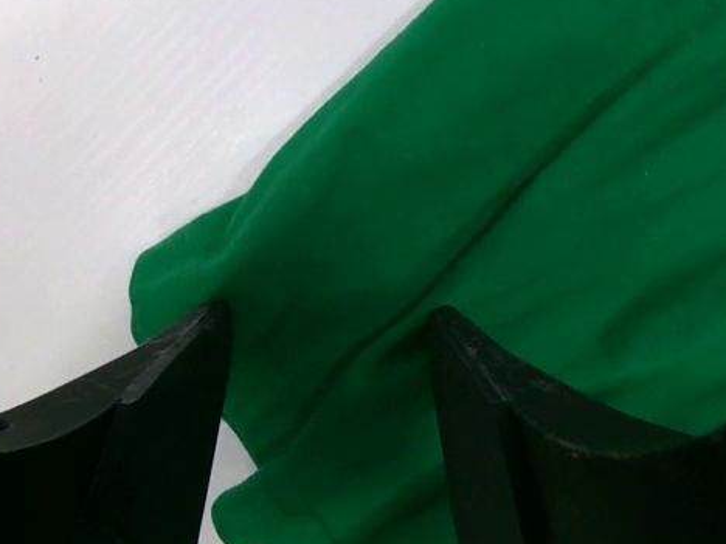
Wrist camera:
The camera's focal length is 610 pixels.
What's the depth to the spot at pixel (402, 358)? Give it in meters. 0.16
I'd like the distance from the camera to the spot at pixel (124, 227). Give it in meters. 0.18
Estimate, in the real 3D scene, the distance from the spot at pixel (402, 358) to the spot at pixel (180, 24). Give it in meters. 0.11
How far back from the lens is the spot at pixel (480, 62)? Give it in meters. 0.15
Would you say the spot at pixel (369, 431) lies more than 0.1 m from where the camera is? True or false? True.
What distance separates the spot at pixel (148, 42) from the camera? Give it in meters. 0.17
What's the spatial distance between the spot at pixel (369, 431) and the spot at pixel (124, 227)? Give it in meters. 0.09
